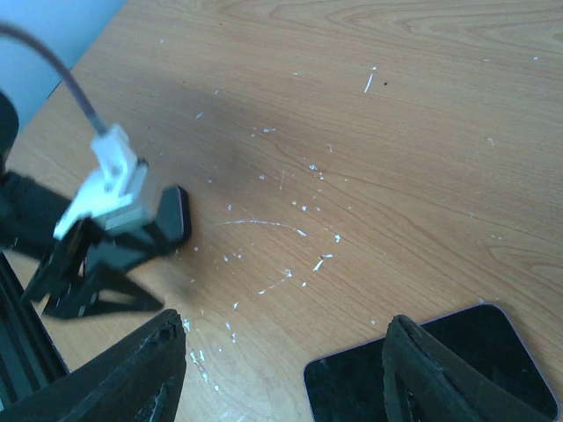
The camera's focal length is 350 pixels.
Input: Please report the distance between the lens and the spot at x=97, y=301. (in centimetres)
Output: Approximately 28.3 centimetres.
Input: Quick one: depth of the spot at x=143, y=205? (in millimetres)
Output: Approximately 260 millimetres.
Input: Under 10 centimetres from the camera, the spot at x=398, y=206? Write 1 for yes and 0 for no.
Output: 0
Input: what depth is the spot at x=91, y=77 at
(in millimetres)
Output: Approximately 628 millimetres.
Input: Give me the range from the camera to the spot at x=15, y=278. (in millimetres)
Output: Approximately 481 millimetres.
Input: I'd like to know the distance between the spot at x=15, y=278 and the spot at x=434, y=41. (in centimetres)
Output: Approximately 60.6 centimetres.
